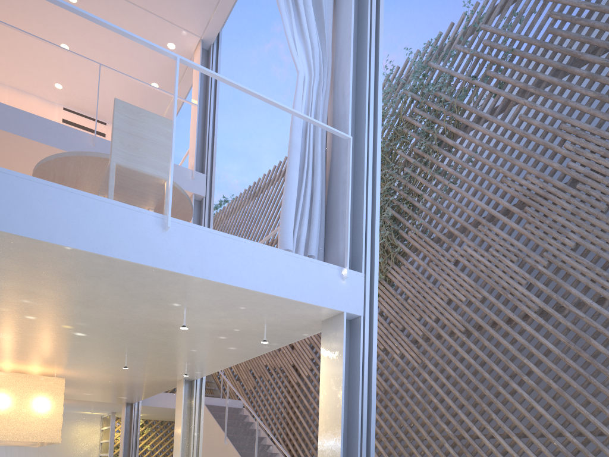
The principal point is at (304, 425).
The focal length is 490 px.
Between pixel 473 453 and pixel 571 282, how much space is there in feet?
6.38

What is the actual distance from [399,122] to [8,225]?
3892 mm

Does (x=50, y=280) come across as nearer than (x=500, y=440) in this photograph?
Yes

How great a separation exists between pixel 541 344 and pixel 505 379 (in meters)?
0.30

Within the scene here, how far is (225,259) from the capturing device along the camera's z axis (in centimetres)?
155

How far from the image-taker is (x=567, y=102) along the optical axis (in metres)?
3.01

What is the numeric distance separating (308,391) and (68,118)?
3.22 meters

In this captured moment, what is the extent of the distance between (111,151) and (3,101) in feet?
12.0

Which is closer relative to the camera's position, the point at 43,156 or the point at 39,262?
the point at 39,262

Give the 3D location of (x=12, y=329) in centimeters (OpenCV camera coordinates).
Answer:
(-131, -43, 220)

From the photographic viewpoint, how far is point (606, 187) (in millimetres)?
2804

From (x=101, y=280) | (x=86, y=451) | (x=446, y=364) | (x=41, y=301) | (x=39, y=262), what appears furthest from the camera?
(x=86, y=451)

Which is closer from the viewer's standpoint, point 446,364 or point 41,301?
point 41,301

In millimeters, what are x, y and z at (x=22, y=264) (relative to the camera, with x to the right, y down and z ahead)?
(-832, -475, 1445)

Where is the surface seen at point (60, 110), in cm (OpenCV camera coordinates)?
(-213, -275, 428)

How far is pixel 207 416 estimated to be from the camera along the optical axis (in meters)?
5.30

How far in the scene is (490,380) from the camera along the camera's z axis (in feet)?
10.8

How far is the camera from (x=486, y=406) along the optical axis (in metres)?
3.30

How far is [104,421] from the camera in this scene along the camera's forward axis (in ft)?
21.3

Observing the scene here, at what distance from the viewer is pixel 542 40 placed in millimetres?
3241

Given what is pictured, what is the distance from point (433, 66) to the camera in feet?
12.7

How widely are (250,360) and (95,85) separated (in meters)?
2.88

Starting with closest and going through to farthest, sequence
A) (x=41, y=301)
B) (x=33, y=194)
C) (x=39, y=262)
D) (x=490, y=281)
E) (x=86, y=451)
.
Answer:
(x=33, y=194) → (x=39, y=262) → (x=41, y=301) → (x=490, y=281) → (x=86, y=451)
